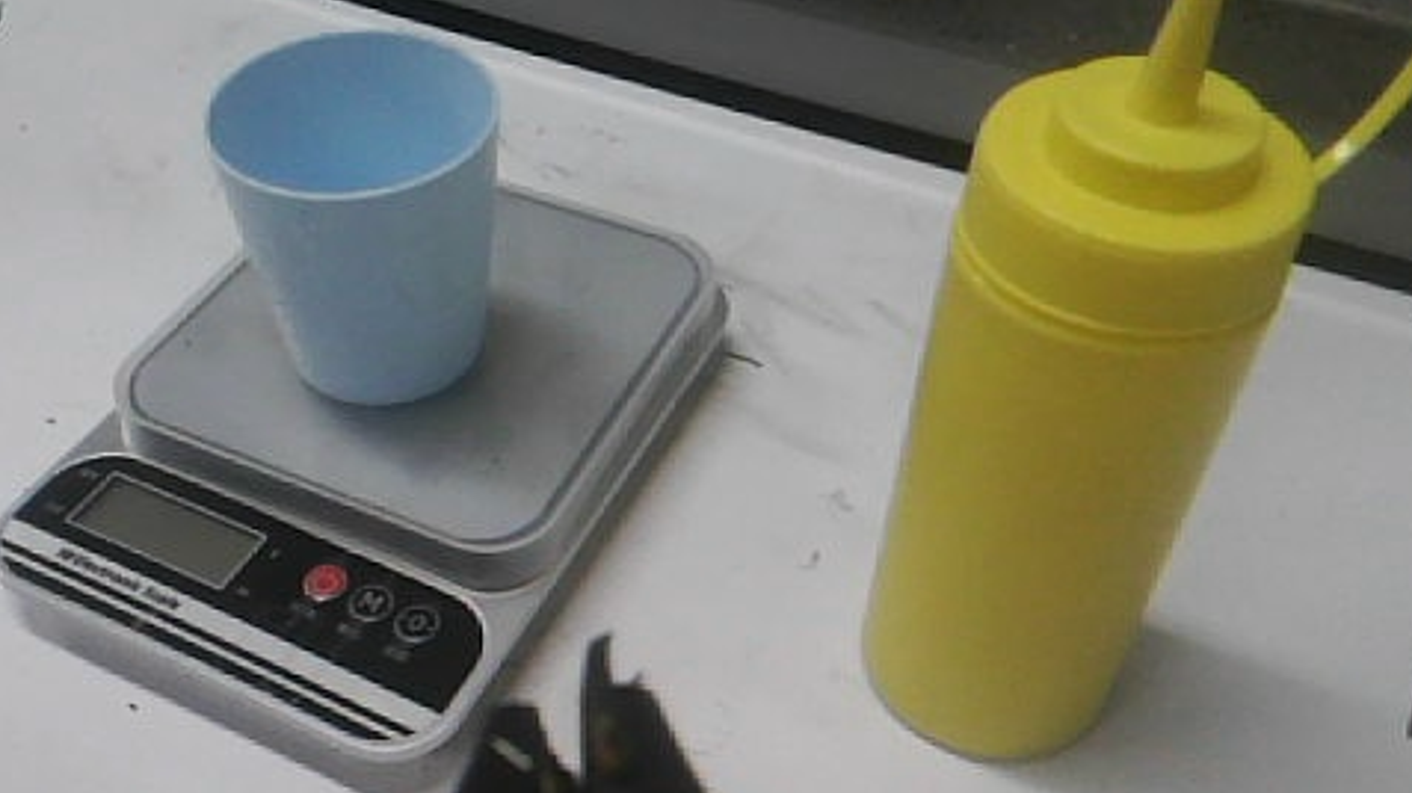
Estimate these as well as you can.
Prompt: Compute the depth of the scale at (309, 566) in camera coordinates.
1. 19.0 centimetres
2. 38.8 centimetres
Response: 2

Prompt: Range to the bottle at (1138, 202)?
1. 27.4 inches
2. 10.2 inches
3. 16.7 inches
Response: 2

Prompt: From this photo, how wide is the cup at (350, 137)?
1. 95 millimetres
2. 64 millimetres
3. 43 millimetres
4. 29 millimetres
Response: 2

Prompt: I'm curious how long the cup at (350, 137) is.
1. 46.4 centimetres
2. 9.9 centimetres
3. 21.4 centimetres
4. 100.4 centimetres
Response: 2

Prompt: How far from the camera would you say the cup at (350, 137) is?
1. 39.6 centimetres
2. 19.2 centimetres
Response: 1

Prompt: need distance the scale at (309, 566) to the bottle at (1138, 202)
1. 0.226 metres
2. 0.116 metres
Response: 1

